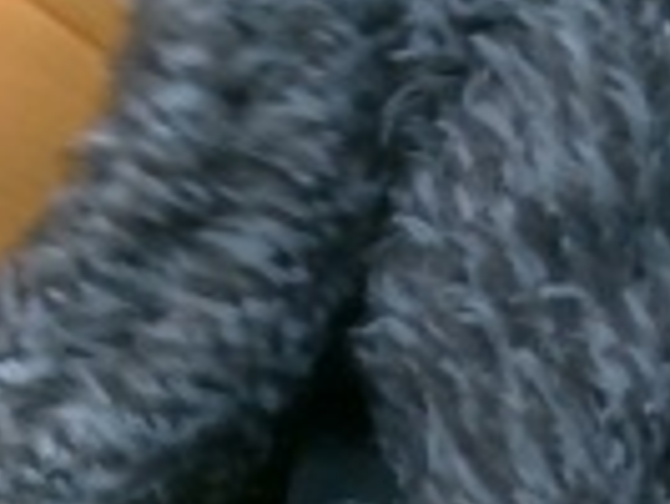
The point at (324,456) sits 84mm from the camera.
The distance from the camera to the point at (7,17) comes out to 89mm.
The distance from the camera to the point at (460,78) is 83mm.
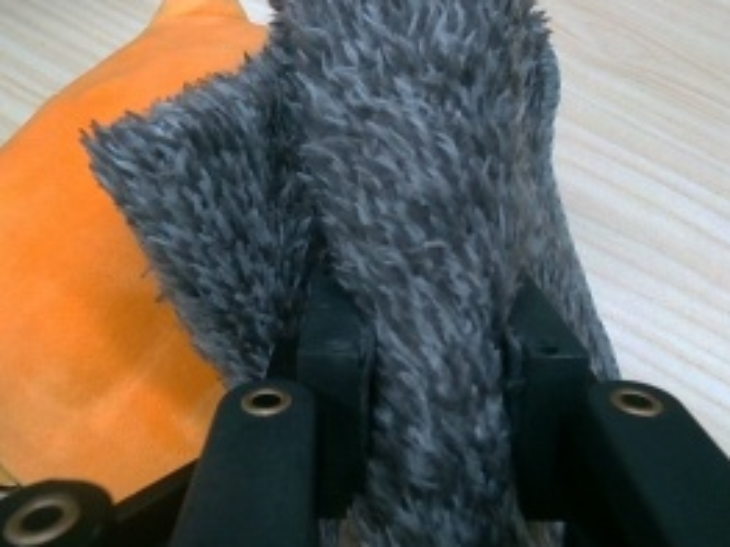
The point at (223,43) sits 133mm from the camera.
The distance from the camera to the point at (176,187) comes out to 83mm.
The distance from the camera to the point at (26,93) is 233mm.
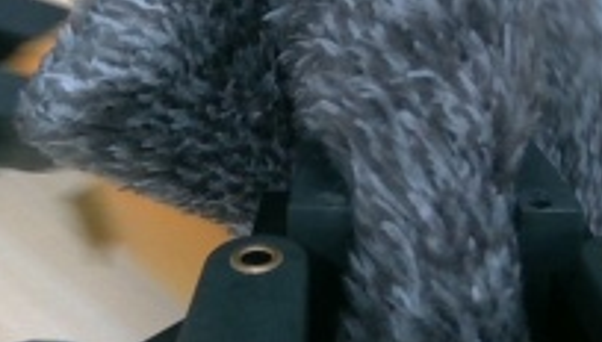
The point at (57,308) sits 218mm from the camera.
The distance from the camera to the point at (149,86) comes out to 87mm.
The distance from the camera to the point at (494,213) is 76mm.
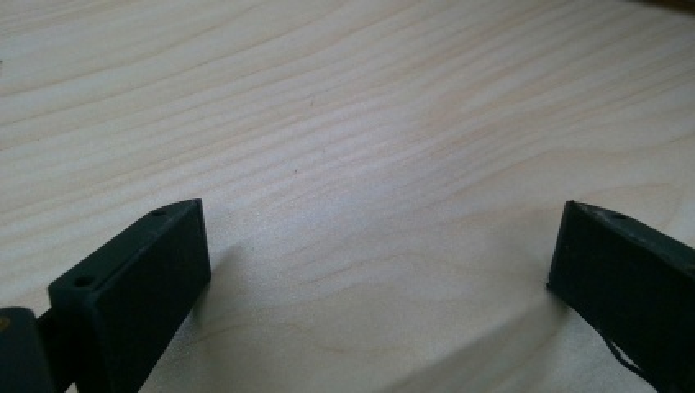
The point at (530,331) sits 91mm from the camera.
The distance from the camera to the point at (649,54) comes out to 134mm.
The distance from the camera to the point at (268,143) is 117mm.
